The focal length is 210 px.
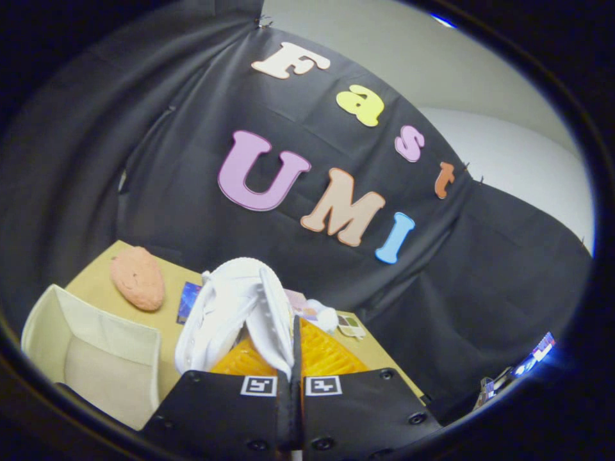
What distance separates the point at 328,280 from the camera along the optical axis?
102.1cm

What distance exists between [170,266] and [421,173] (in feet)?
4.424

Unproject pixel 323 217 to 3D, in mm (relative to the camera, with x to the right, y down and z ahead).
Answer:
(69, -66, 918)

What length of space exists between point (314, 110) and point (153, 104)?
0.655 meters

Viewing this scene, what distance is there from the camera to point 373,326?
48.41 inches

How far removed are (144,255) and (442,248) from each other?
62.00 inches

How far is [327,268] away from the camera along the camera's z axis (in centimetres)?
100.0

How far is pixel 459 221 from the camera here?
3.999 ft

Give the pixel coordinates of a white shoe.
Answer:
[236,314]

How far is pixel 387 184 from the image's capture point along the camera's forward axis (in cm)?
99.4

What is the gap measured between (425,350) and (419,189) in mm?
1115

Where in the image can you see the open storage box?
(96, 352)

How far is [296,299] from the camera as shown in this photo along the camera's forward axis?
705 mm

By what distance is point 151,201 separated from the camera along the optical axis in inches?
25.48

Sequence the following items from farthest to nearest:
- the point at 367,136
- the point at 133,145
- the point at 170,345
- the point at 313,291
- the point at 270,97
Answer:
the point at 313,291 > the point at 367,136 > the point at 270,97 > the point at 133,145 > the point at 170,345

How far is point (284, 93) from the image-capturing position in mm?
704

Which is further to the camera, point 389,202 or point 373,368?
point 389,202

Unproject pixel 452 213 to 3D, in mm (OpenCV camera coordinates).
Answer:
(1020, -147, 1218)

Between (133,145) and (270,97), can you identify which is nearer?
(133,145)
